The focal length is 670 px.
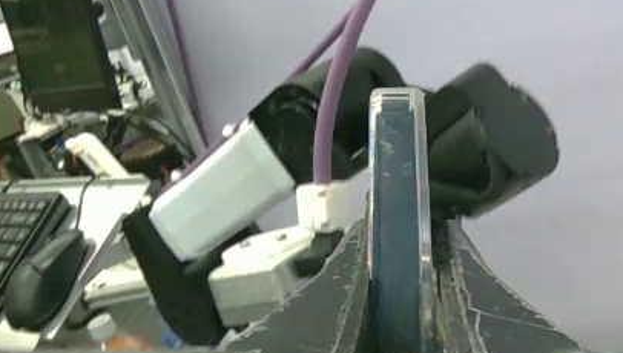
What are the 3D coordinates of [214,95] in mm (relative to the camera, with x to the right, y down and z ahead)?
(-112, -97, 818)

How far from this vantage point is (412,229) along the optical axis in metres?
0.113

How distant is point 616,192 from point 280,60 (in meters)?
0.413

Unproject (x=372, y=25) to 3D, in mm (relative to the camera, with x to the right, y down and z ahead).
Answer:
(68, -166, 723)

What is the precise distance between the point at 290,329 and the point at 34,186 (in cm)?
78.6

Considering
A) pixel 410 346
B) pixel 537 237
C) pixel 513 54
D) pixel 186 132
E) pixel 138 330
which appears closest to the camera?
pixel 410 346

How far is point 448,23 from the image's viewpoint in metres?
0.695

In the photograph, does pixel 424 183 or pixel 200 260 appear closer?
pixel 424 183

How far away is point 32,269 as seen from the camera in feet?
2.158

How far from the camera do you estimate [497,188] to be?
1.044 ft

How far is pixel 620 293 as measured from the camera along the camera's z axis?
0.763 metres

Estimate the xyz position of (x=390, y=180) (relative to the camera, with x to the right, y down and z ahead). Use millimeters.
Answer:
(14, 1, 119)

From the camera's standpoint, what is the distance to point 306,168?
0.392m

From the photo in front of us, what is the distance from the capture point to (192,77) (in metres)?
0.816

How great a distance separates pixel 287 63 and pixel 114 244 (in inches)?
10.62

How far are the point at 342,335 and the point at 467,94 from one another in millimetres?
250

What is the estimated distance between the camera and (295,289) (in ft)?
0.905

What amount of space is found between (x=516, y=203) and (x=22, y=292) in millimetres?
515

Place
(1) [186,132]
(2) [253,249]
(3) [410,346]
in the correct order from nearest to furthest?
(3) [410,346] < (2) [253,249] < (1) [186,132]

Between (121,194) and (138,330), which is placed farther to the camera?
(138,330)

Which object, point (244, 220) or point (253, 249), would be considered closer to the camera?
point (253, 249)

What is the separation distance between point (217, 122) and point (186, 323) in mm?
331

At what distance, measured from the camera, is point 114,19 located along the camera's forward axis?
794mm
